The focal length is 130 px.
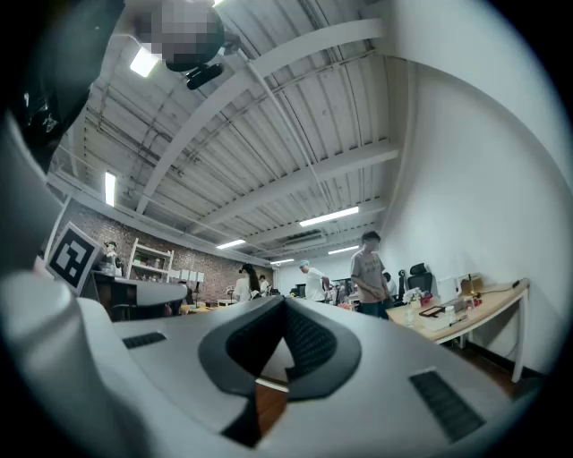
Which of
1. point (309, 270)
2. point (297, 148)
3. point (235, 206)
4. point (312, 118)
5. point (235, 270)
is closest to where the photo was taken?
point (312, 118)

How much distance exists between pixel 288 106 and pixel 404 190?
2.323 metres

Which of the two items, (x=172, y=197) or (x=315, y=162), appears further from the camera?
(x=172, y=197)

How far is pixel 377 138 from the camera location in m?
1.679

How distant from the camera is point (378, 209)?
121.75 inches

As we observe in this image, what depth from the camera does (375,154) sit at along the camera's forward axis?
1.665 meters

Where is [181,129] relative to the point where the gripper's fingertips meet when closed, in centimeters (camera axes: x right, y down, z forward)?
(-120.1, -120.2, 97.9)

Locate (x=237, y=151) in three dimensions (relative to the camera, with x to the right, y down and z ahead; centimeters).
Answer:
(-78.0, -123.0, 187.2)

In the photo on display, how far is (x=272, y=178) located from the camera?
2456 mm

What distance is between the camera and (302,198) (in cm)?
304.3

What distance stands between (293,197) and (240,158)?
139.9 cm

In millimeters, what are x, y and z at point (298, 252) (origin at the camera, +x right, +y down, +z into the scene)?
(456, 947, 5632)

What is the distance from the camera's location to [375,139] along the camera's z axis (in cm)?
170.8

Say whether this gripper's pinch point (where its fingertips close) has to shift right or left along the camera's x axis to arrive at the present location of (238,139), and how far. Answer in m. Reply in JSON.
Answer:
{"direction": "left", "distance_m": 0.705}

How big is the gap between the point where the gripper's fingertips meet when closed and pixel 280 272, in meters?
5.865

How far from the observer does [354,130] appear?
1.618 meters

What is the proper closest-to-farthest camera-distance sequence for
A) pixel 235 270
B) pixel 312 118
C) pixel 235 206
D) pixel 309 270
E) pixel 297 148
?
pixel 312 118
pixel 297 148
pixel 309 270
pixel 235 206
pixel 235 270

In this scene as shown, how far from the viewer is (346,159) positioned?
1.875 meters

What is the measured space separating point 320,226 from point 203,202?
3.136 m

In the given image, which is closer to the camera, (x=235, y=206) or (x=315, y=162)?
(x=315, y=162)

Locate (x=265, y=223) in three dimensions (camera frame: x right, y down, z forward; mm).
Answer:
(-671, -213, 4037)

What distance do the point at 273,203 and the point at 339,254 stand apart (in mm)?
3627

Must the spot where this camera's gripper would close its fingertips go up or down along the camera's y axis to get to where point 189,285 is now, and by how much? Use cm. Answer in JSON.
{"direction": "down", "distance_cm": 171.9}

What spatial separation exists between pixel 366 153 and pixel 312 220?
5.143 ft

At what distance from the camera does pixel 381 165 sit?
2185 millimetres

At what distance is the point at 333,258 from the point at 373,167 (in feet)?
12.894
